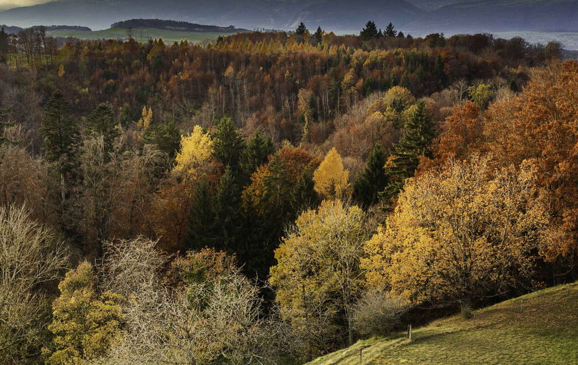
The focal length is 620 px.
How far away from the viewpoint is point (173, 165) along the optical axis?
7475 centimetres

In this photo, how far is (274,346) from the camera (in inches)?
1280

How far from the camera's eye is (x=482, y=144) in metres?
51.7

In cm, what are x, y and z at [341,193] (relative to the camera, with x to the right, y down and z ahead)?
(586, 129, 7303)

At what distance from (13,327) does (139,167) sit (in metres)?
26.3

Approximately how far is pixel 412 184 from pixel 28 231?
2985cm

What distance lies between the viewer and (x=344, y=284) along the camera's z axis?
45.5 m

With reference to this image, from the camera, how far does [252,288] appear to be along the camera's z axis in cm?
3464

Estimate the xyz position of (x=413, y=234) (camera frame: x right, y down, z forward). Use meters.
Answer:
(7.82, 3.37, 40.65)

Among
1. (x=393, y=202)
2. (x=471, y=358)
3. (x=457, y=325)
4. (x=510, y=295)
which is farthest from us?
(x=393, y=202)

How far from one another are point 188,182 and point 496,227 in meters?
37.5

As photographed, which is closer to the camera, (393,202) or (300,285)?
(300,285)

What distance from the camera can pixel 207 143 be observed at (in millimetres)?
76035

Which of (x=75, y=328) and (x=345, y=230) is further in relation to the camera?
(x=345, y=230)

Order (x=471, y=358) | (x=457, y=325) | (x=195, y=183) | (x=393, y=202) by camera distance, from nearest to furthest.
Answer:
(x=471, y=358) → (x=457, y=325) → (x=393, y=202) → (x=195, y=183)

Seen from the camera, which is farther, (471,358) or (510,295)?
(510,295)

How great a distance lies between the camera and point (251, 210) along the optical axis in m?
61.9

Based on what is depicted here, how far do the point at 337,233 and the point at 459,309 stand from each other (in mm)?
9940

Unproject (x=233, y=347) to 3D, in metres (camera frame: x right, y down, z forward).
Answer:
(-2.47, 7.24, 26.71)

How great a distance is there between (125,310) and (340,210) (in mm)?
17258

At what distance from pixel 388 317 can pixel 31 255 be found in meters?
27.3

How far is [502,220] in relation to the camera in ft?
131

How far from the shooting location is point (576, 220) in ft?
137
